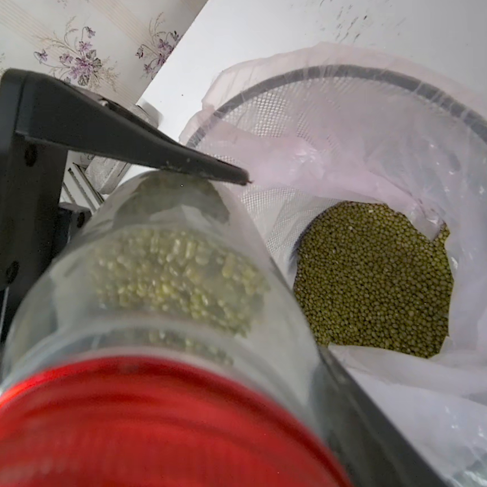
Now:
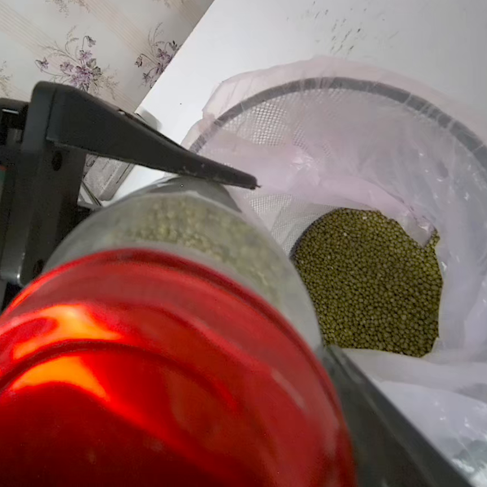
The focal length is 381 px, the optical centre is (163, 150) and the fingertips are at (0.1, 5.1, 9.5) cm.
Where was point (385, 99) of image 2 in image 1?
[393, 88]
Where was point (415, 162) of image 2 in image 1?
[425, 154]
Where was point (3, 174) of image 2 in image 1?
out of view
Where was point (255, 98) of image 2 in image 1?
[256, 87]
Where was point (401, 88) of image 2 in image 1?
[411, 76]
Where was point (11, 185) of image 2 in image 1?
out of view
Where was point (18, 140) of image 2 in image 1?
out of view
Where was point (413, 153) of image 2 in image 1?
[423, 144]
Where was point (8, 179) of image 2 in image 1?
out of view
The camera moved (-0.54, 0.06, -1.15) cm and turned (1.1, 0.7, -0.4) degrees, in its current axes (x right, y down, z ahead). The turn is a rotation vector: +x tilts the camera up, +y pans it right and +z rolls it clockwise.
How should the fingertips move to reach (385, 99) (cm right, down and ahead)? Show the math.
Match in image 1: (393, 88)
Lens distortion: small
Without the rotation = (393, 88) rotated by (-1.1, -0.7, 0.4) degrees = (386, 97)
Parallax in y = 97 − 99 = -2 px, too small to triangulate
Estimated depth ≈ 23.9 cm
Right of the camera ≈ 13.9 cm
Down from the camera ≈ -3.0 cm
From the fingertips = (right, down, depth) − fingertips = (13.9, -3.0, 23.9) − (0.1, 5.1, 9.5) = (13.8, -8.1, 14.4) cm
Would the fingertips close on that exact spot? no
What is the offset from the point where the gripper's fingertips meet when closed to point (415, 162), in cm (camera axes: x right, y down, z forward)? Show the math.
Match in image 1: (425, 154)
Lens distortion: small
Without the rotation = (425, 154) rotated by (-1.1, -0.7, 0.4) degrees = (418, 163)
Parallax in x = 418 − 415 = 3 px, too small to triangulate
Estimated depth ≈ 24.7 cm
Right of the camera = (x − centre x) × depth ÷ focal length = (415 − 163) × 24.7 ÷ 381 = 16.3 cm
Down from the camera = (y − centre y) × depth ÷ focal length = (162 − 150) × 24.7 ÷ 381 = 0.8 cm
From the fingertips = (right, down, depth) − fingertips = (16.3, 0.8, 24.7) − (0.1, 5.1, 9.5) = (16.2, -4.3, 15.2) cm
Would the fingertips close on that exact spot? no
